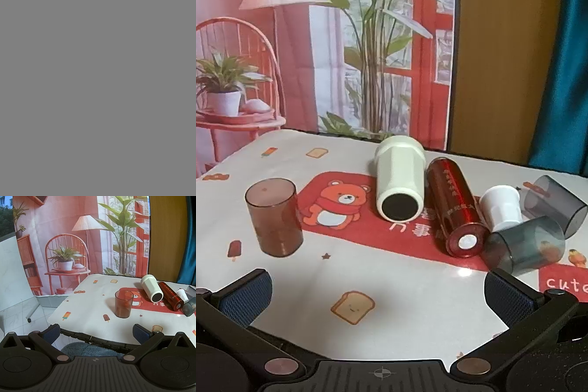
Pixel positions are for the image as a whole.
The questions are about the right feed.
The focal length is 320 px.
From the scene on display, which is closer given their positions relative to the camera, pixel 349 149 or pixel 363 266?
pixel 363 266

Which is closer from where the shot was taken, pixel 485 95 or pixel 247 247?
pixel 247 247

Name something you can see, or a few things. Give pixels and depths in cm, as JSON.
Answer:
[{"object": "white flask", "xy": [397, 178], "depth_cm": 46.2}, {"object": "tablecloth", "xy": [394, 322], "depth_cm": 34.3}, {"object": "red metallic bottle", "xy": [454, 213], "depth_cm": 42.0}, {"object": "small white cup", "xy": [501, 208], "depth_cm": 43.7}]

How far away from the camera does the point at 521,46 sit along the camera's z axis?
23.21 inches

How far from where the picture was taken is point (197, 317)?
69 millimetres

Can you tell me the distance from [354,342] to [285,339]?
7.6 cm

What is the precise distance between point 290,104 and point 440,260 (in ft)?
2.316

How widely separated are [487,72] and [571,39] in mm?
248

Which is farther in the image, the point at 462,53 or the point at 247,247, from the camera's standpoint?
the point at 462,53

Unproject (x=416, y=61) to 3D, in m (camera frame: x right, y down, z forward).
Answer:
(0.067, -0.347, 0.791)

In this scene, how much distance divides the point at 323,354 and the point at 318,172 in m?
0.375

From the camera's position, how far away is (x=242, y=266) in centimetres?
40.1

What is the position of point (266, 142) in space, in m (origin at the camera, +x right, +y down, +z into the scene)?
(-0.297, -0.127, 0.727)

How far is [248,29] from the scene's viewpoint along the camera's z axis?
77.9 centimetres

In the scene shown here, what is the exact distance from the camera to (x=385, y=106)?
2.856 feet

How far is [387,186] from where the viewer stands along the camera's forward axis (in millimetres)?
455

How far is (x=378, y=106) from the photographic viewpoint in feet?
2.867

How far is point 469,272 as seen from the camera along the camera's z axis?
0.405 metres
